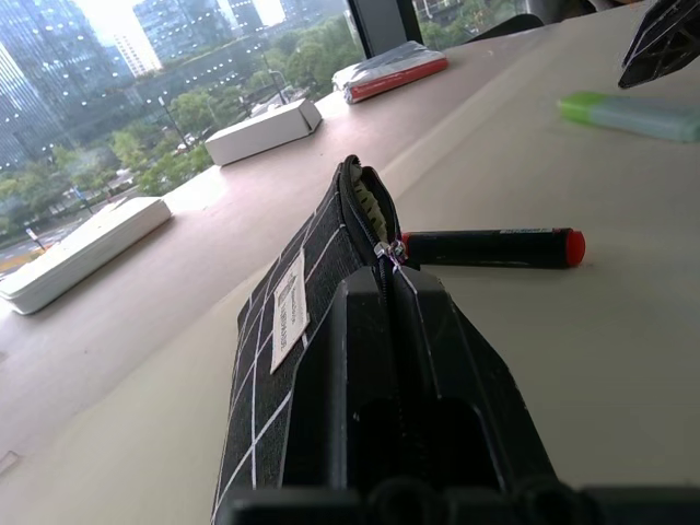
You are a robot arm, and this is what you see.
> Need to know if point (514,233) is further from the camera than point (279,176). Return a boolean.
false
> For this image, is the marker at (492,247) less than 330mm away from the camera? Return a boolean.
true
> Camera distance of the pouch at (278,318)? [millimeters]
166mm
